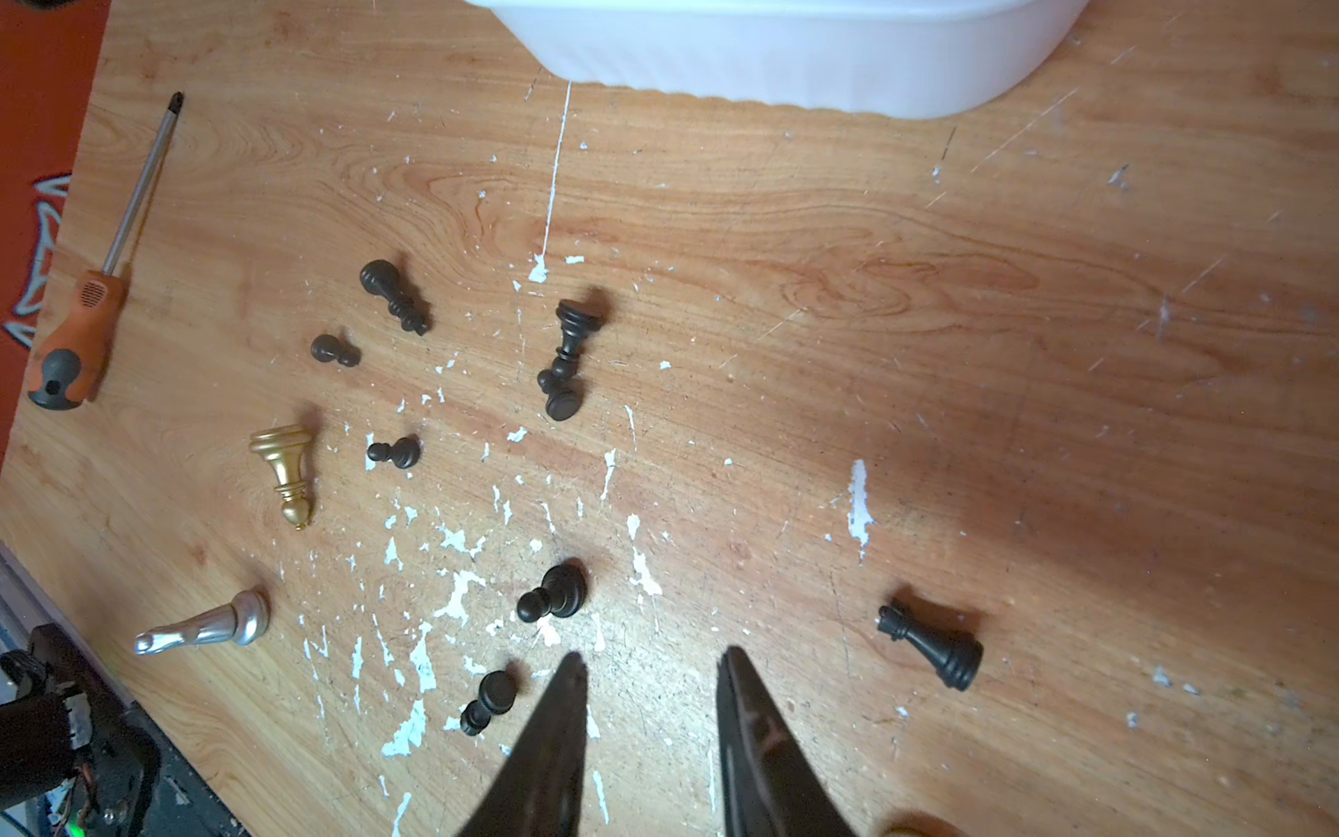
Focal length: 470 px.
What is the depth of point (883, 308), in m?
0.174
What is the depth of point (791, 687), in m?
0.175
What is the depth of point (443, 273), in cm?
25.9
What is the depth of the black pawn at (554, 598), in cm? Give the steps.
True span ≈ 3.1 cm
Endpoints: (532, 621), (583, 570)
Span in pixels = √((583 - 532)² + (621 - 570)²) = 72 px
Depth = focal length × true span / span in pixels = 470 × 3.1 / 72 = 20.2 cm
